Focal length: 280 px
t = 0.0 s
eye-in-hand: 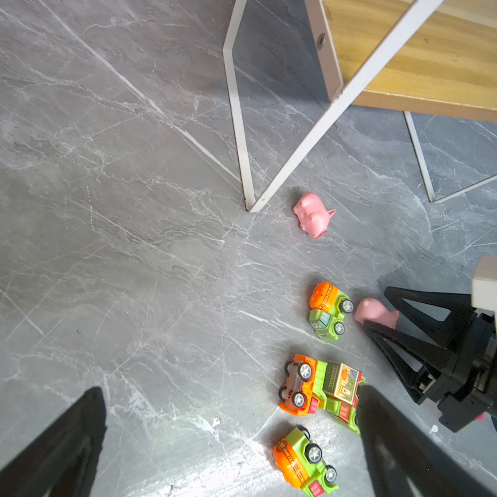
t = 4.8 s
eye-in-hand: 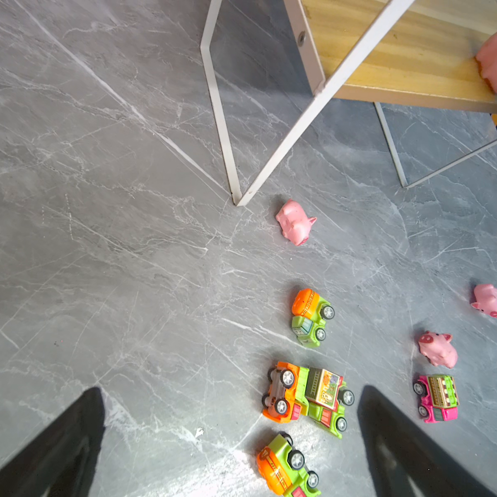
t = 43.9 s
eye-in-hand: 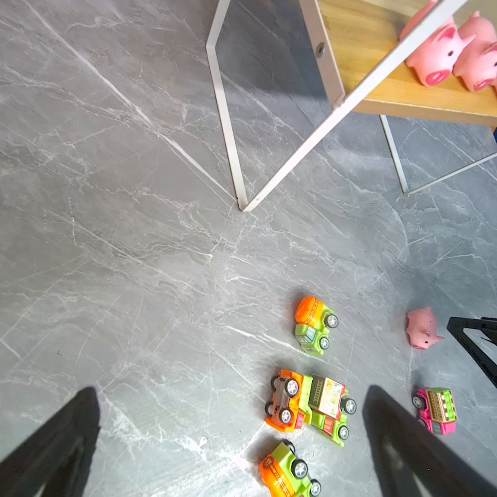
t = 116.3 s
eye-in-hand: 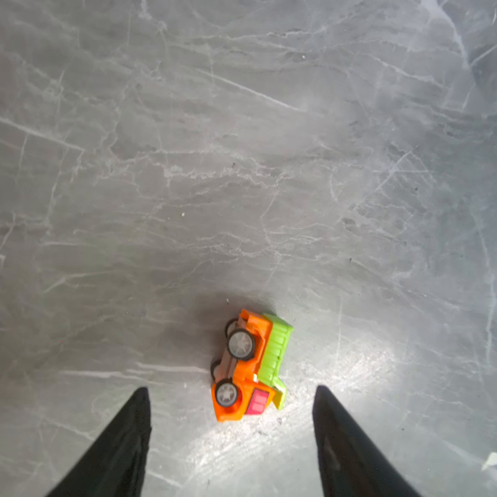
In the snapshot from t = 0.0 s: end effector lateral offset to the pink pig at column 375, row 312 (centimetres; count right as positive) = +15.1
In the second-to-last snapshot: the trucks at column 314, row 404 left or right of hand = right
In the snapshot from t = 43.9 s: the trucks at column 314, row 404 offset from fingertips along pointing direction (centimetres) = 10.8
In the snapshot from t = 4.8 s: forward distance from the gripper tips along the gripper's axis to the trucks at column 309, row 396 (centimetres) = 11.0
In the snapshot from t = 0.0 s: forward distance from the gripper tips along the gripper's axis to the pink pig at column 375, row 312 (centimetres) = 17.2
